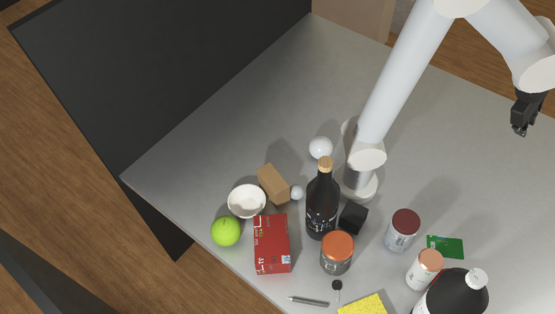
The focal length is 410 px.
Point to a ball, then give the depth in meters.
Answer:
(296, 191), 1.069 meters

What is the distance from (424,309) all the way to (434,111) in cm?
66.5

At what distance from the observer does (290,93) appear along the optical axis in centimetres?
132.6

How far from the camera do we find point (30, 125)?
2200 mm

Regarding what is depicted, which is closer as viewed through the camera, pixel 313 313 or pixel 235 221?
pixel 313 313

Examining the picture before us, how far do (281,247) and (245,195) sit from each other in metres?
0.209

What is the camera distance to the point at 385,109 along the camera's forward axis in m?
0.814

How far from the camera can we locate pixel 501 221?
1037 millimetres

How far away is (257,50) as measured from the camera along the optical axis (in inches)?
55.77

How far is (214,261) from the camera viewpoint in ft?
5.617

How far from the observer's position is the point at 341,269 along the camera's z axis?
37.02 inches

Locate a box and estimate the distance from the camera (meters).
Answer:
[273,186], 1.028 meters

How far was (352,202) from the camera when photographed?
1027 millimetres

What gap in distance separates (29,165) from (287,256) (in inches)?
66.51

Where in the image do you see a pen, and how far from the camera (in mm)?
(308,301), 936 mm

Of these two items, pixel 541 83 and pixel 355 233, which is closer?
pixel 541 83

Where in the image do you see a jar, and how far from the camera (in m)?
(402, 230), 0.913 m

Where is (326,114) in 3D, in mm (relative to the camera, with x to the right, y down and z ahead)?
(151, -131, 1268)

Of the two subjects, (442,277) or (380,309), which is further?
(380,309)

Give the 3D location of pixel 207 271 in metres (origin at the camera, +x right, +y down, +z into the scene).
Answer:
(-0.289, 0.473, 1.691)

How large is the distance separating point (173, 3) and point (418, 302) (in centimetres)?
89.8
